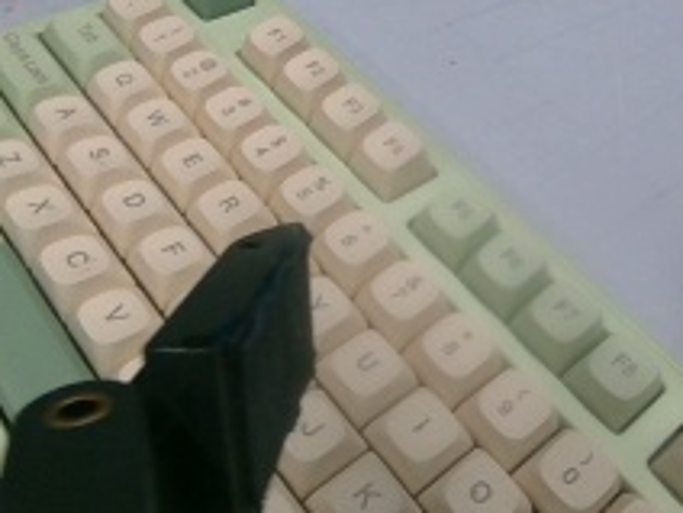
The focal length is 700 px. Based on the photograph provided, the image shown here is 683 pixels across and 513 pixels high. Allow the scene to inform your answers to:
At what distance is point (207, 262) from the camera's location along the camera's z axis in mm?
176

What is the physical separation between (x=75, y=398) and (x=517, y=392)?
10.3 centimetres

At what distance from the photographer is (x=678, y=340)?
0.21 m

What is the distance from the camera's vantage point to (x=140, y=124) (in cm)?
20.1

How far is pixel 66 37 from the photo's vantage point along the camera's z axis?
221 mm

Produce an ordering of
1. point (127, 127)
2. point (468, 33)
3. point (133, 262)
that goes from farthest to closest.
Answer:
point (468, 33) → point (127, 127) → point (133, 262)

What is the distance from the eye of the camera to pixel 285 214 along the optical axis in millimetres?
186

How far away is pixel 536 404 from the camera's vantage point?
0.494ft

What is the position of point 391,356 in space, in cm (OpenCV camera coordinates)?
(1.2, 2.3, 15.9)

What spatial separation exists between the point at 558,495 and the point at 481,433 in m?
0.02

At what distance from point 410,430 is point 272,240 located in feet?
0.23

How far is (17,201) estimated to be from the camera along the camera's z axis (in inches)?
7.15

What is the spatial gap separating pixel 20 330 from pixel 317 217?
0.07 meters

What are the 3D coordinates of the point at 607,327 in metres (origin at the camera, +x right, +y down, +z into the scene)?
(0.065, 0.018, 0.165)

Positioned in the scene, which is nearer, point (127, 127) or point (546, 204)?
point (127, 127)

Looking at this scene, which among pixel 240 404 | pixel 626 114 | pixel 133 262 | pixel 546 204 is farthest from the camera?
pixel 626 114

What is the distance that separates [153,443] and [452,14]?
10.94 inches

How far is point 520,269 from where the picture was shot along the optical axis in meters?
0.17

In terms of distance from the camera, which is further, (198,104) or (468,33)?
(468,33)

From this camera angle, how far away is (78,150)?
7.62 inches

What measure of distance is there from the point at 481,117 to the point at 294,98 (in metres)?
0.09

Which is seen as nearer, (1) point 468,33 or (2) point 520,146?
(2) point 520,146

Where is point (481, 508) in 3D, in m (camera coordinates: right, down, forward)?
(0.029, 0.051, 0.140)
